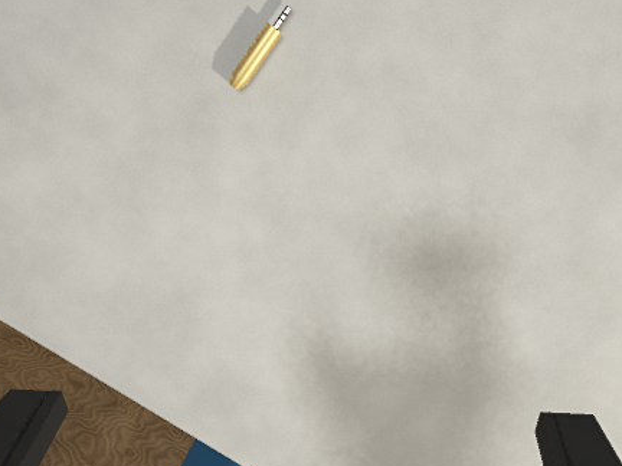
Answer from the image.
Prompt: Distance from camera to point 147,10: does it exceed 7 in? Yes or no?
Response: Yes

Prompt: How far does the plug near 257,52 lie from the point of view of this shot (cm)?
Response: 35.1 cm or so.

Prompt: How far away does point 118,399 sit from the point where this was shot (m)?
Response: Roughly 0.923 m.

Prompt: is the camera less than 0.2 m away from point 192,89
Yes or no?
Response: No

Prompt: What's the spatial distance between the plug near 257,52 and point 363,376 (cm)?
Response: 19.8 cm

